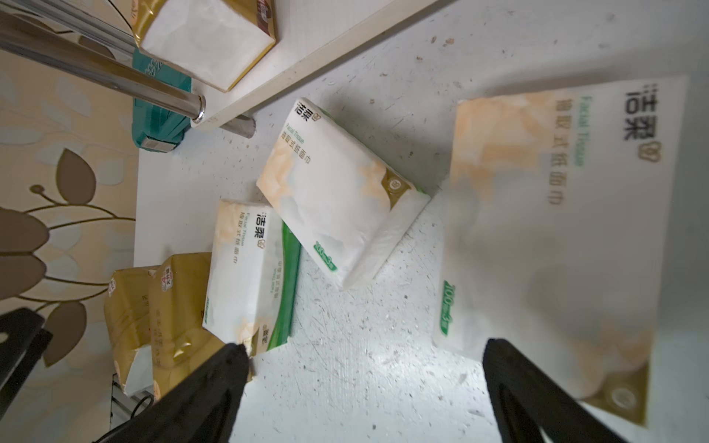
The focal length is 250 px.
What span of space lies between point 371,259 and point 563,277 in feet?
0.376

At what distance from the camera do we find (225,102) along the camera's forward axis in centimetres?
25.4

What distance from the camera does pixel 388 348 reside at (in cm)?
21.3

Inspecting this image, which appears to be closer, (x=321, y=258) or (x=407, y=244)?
(x=321, y=258)

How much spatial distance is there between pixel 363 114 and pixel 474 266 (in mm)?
170

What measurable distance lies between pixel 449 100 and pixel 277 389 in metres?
0.324

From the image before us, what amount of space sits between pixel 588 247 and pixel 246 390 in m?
0.362

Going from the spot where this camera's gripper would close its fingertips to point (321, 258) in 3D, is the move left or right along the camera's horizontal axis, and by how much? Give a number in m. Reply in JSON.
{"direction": "left", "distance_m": 0.028}

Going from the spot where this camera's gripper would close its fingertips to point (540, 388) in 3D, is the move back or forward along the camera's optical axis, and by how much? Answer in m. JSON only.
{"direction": "back", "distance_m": 0.030}

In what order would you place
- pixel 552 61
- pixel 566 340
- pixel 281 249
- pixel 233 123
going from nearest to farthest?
pixel 566 340 → pixel 552 61 → pixel 281 249 → pixel 233 123

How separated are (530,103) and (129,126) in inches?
34.66

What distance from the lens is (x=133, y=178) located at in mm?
640

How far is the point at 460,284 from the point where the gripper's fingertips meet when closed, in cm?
7.1

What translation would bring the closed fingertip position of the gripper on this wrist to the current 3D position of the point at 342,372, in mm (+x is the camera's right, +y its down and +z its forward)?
(-16, 86, 140)

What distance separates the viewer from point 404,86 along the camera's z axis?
0.728 ft

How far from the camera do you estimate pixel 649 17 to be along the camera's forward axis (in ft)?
0.475

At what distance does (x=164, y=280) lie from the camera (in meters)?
0.287

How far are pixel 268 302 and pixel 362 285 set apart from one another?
100mm

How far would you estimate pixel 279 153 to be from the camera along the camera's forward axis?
0.723 ft

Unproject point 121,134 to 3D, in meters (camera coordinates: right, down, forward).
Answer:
(-0.606, -0.197, 0.633)

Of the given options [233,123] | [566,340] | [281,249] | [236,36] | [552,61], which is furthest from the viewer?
[233,123]

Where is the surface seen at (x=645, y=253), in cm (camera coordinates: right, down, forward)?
(11.8, 1.4, 10.2)

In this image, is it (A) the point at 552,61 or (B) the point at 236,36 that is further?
(B) the point at 236,36

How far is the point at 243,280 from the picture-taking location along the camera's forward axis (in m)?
0.241

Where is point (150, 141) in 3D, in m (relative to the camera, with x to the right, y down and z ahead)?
(-0.357, -0.121, 0.425)

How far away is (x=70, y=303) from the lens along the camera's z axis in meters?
0.522
